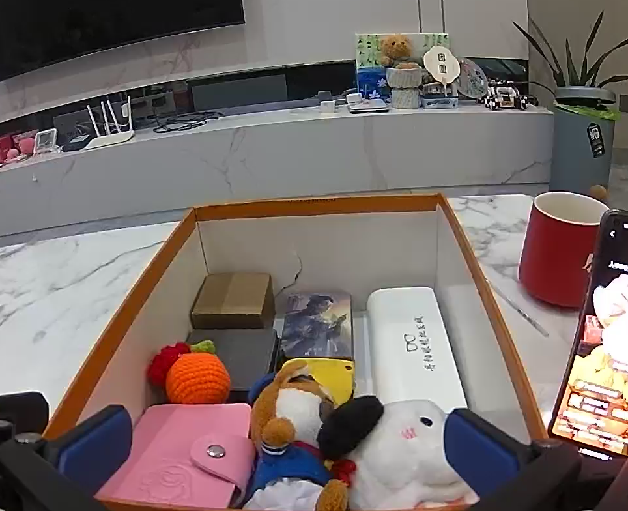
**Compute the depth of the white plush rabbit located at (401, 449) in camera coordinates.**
Approximately 22.7 cm

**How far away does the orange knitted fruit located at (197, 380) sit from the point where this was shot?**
Approximately 29.8 cm

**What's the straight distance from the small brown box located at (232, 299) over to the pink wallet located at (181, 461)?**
Approximately 18.1 cm

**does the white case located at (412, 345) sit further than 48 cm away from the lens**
No

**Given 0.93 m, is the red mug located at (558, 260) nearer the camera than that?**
Yes

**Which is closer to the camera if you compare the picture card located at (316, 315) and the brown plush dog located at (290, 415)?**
The brown plush dog

